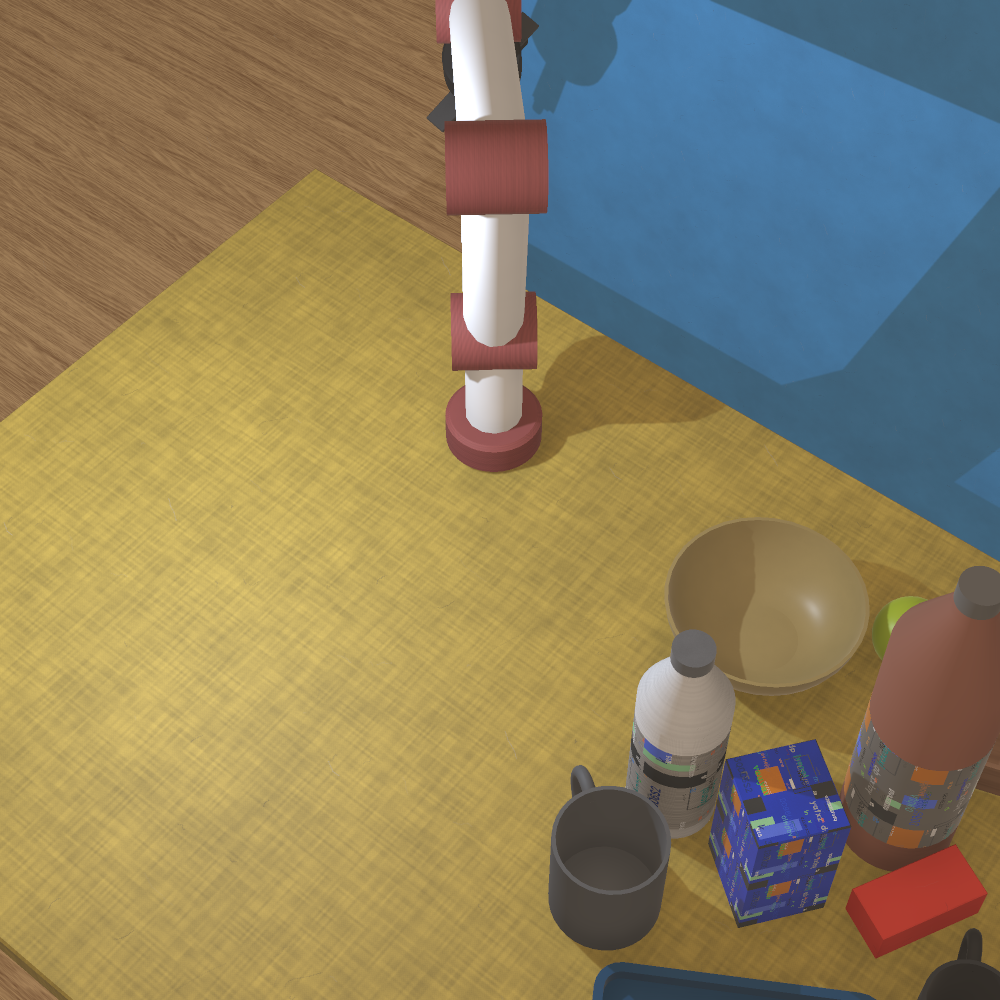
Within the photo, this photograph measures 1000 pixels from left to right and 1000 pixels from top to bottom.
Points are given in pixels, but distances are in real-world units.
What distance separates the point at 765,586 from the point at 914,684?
12.93 inches

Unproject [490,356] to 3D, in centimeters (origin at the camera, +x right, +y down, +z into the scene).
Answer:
(-0.8, -11.5, 145.8)

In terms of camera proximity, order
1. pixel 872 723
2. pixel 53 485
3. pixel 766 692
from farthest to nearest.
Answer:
pixel 53 485 > pixel 766 692 > pixel 872 723

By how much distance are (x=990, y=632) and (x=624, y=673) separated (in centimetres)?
37.8

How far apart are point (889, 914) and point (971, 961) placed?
79 mm

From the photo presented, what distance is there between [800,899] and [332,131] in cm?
172.6

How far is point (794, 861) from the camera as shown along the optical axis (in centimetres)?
124.3

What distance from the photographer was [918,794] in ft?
4.088

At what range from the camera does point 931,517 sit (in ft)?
6.295

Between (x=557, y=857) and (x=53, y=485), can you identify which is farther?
(x=53, y=485)

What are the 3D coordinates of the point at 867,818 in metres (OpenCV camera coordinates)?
(0.264, 0.229, 1.305)

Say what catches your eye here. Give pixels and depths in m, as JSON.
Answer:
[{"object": "mug", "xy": [964, 975], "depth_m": 1.233}, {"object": "box", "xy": [777, 832], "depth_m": 1.217}]

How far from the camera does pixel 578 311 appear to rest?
2.088 metres

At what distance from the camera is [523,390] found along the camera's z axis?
5.171 feet

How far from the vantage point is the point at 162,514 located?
5.046 ft

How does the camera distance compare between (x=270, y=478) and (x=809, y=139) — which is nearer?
(x=270, y=478)

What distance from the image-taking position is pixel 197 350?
5.413 ft

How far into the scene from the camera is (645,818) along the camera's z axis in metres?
1.290
